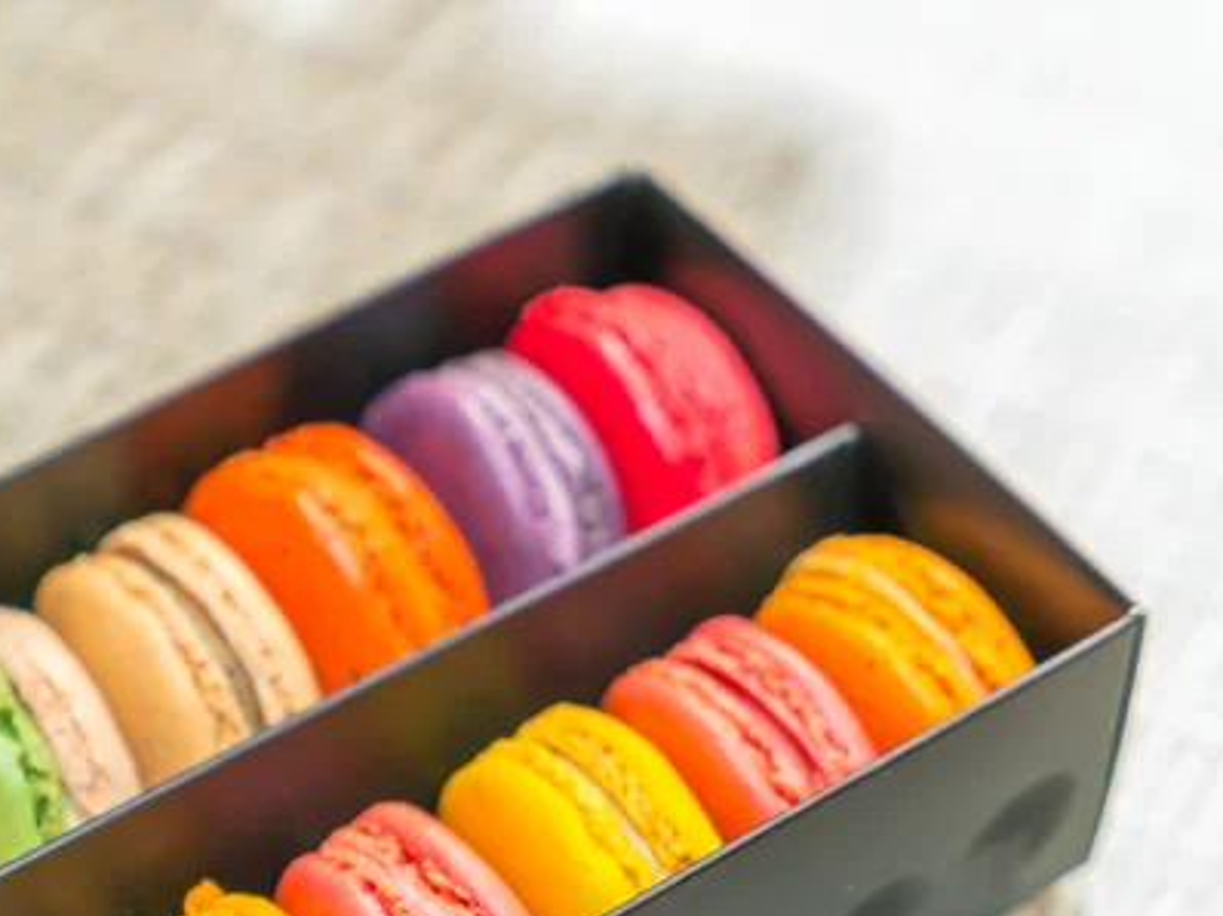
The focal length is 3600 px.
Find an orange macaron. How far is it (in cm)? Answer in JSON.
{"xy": [342, 548], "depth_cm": 54.8}
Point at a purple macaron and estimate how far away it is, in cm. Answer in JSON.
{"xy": [505, 465], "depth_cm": 56.3}
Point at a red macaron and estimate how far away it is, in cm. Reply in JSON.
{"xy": [652, 391], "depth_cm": 57.4}
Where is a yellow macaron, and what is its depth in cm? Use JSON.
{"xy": [576, 816], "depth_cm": 51.4}
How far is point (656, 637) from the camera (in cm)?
55.9
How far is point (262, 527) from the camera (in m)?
0.557
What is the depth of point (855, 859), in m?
0.503
